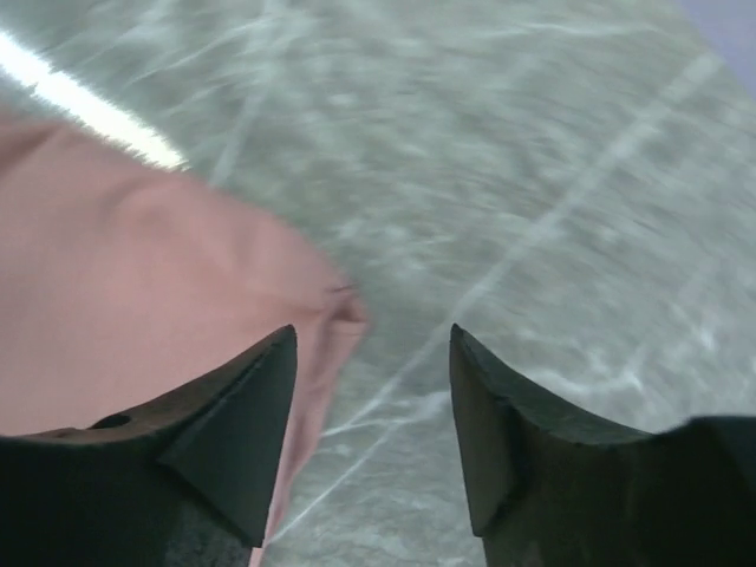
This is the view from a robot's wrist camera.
**Question:** Tell the distance of the fingers tips to the fabric near x=143, y=277.
**Answer:** 10.3 cm

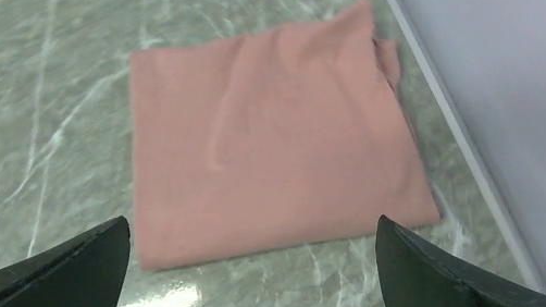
**Question:** Tell the distance of the fingers tips to the fabric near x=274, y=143.
**Answer:** 23.2 cm

